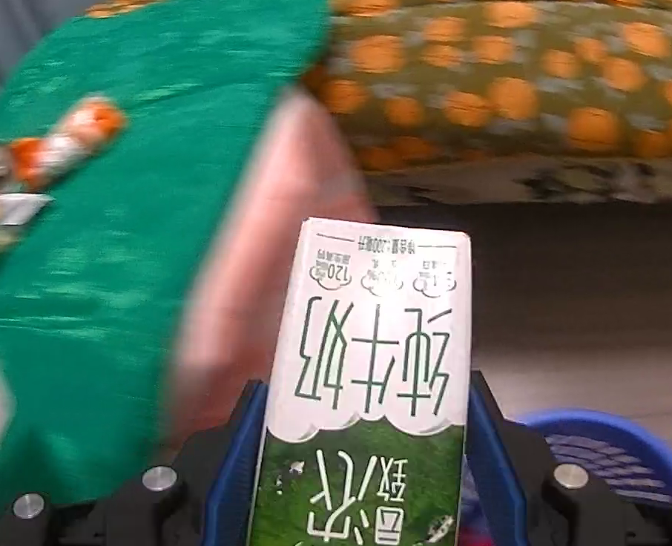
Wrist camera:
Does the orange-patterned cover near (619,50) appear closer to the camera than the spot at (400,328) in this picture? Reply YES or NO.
NO.
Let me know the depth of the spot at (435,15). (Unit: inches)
The spot at (435,15) has a depth from the camera of 16.7 inches.
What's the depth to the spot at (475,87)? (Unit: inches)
The camera sees the spot at (475,87) at a depth of 16.4 inches.
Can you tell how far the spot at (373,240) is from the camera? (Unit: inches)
The distance between the lens and the spot at (373,240) is 4.8 inches.
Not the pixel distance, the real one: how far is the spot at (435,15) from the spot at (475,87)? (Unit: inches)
The vector from the spot at (435,15) to the spot at (475,87) has a length of 3.8 inches.
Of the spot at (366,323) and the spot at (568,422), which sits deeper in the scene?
Comparing the spot at (568,422) and the spot at (366,323), the more distant object is the spot at (568,422).
